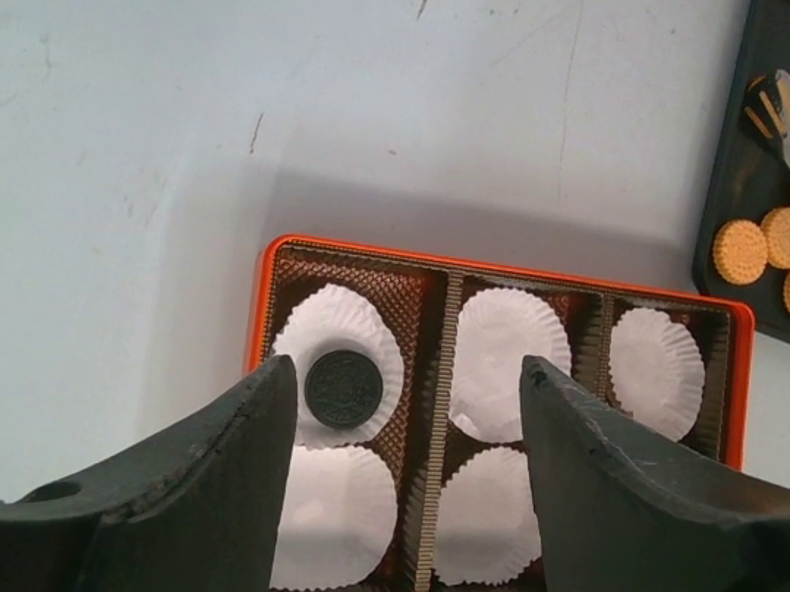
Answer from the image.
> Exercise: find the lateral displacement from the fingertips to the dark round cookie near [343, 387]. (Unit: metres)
Left by 0.039 metres.
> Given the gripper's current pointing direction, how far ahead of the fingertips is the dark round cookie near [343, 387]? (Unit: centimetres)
11.1 centimetres.
